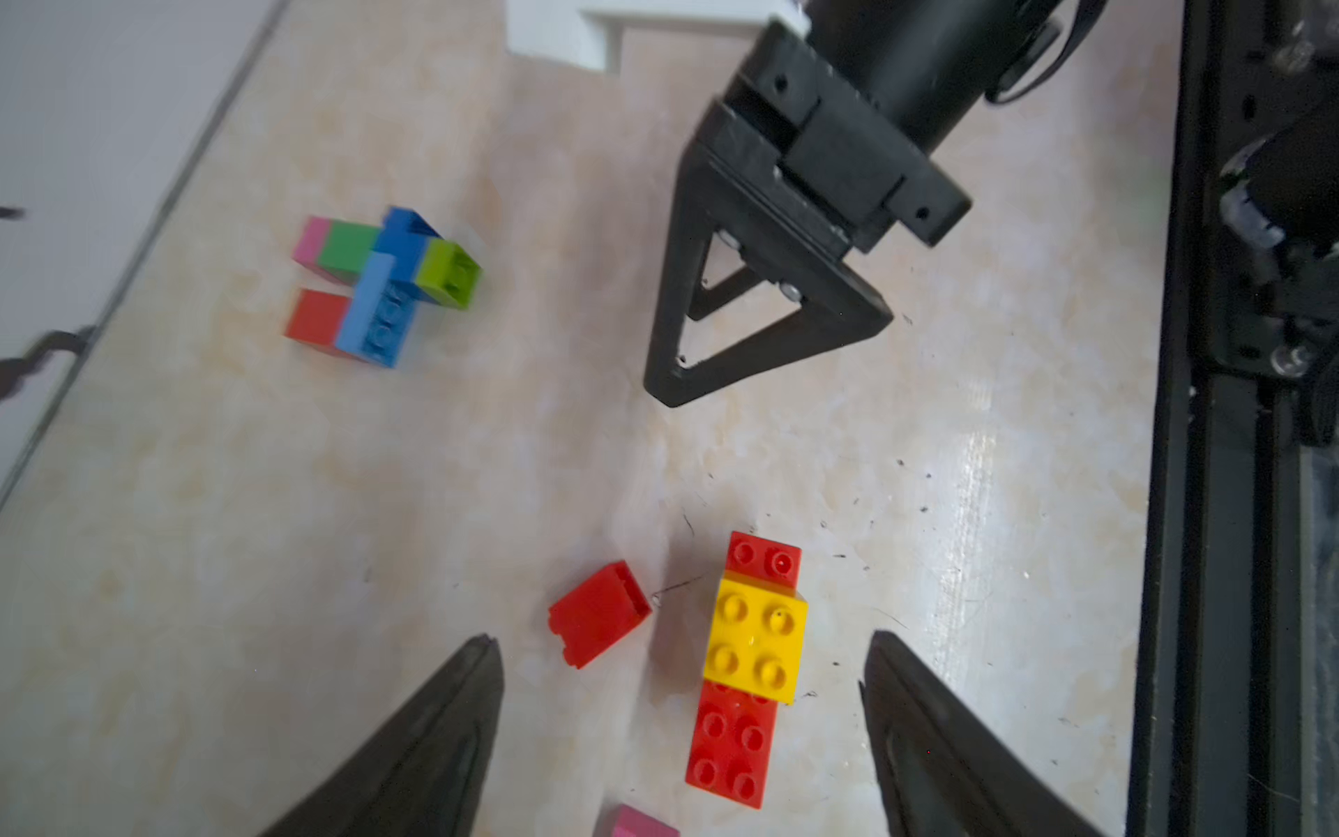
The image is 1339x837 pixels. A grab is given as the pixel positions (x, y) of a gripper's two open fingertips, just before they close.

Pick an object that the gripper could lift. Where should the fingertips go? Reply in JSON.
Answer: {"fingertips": [[580, 565], [629, 659]]}

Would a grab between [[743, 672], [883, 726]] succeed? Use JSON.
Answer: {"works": false, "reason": "finger_hits_object"}

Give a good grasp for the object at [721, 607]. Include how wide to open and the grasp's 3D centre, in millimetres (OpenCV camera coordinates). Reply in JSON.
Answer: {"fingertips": [[688, 606], [820, 644]], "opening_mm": 54, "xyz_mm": [32, 85, 190]}

